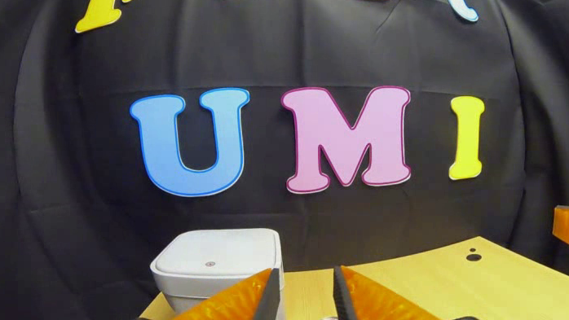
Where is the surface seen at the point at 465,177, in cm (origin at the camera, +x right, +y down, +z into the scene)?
(59.1, 7.2, 70.6)

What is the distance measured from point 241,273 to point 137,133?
0.56m

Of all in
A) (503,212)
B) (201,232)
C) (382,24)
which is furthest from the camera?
(503,212)

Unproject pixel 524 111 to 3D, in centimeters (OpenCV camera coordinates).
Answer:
(90.8, -20.2, 66.3)

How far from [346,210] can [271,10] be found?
697 millimetres

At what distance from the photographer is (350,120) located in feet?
2.21

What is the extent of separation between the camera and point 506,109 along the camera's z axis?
2.191 ft

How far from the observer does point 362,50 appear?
2.133 feet

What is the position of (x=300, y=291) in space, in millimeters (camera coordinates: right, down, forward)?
(39, 440, 682)

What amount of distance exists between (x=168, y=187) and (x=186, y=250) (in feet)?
1.06

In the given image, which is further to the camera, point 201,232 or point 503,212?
point 503,212

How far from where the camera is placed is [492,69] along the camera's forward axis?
2.114 feet

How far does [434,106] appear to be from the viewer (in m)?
0.67

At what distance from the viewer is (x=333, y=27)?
64.4cm

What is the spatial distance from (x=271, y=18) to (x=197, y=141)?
446 millimetres

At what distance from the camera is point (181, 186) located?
693 millimetres

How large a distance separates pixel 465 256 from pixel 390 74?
73.1 centimetres

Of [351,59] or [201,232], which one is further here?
[351,59]

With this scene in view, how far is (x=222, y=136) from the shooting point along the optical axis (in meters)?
0.68

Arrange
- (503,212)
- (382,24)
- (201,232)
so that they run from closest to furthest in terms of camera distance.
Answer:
(201,232)
(382,24)
(503,212)

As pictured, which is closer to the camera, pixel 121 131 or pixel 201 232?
pixel 201 232

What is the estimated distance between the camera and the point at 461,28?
2.067 ft

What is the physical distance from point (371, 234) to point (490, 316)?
18.76 inches
